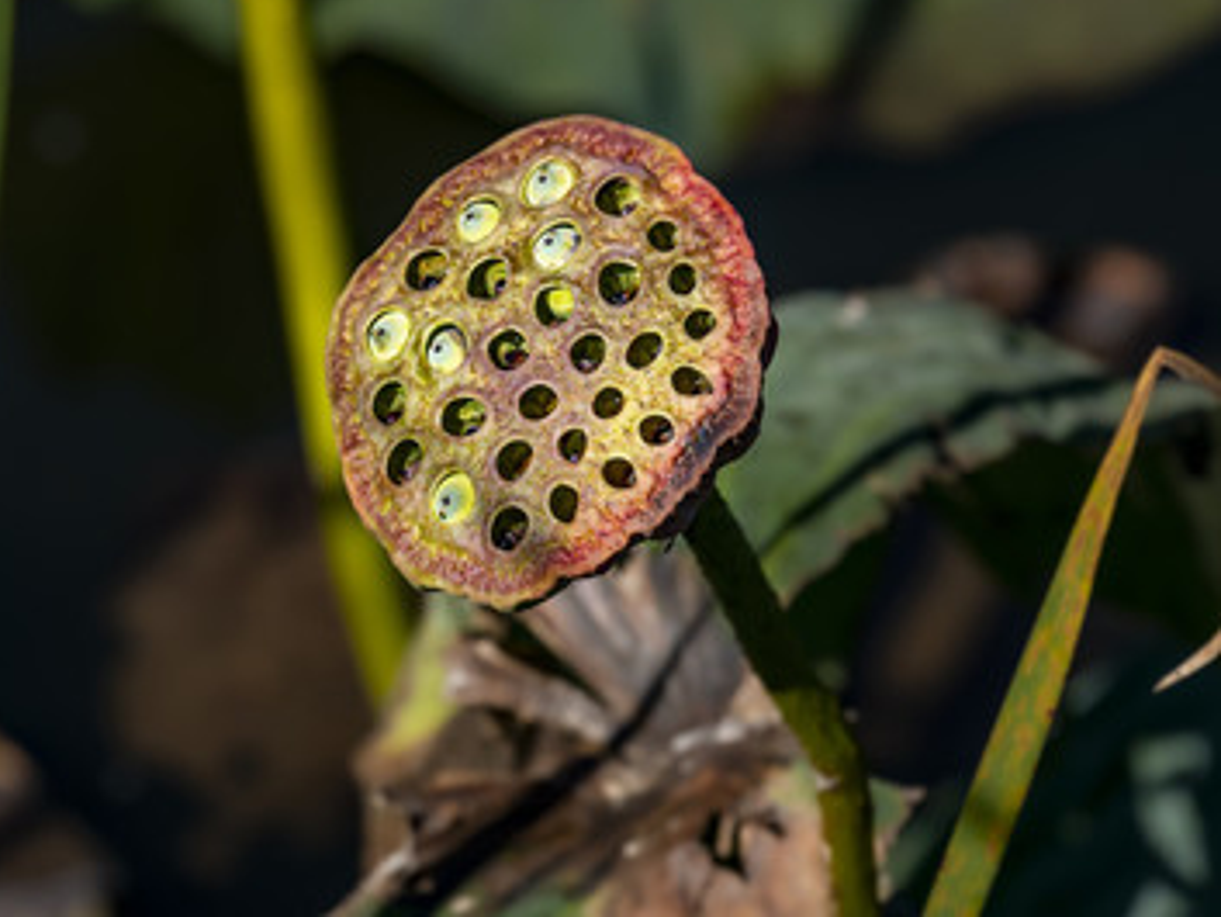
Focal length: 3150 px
width (the lotus seed pod at [548, 361]) (mm): 100
